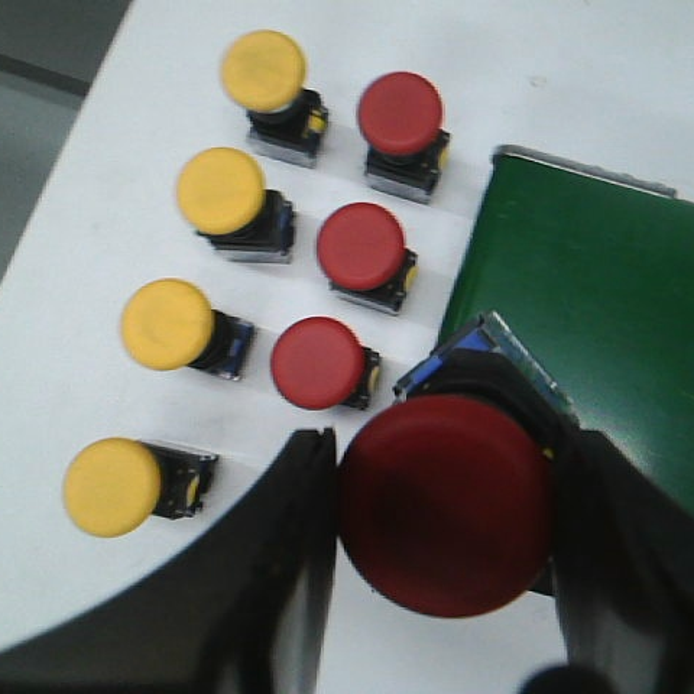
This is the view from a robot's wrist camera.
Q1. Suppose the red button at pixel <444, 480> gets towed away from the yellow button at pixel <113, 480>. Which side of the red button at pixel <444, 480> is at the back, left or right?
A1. Left.

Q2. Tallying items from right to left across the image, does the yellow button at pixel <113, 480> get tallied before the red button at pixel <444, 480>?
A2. No.

